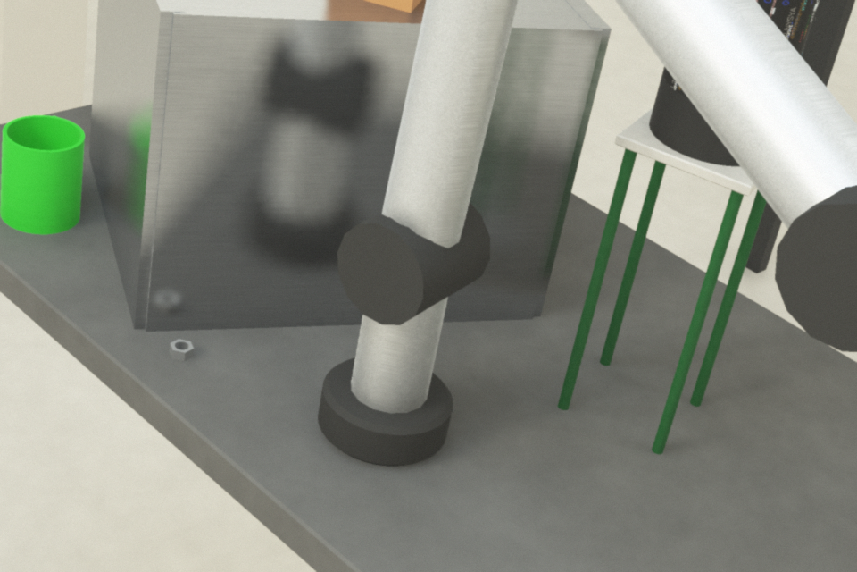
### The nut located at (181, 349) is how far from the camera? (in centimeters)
115.9 centimetres.

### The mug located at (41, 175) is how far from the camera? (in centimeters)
125.1 centimetres.

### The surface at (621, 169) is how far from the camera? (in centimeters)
108.4 centimetres.

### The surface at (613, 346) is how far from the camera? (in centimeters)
124.6 centimetres.

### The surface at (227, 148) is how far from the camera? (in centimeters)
112.0 centimetres.

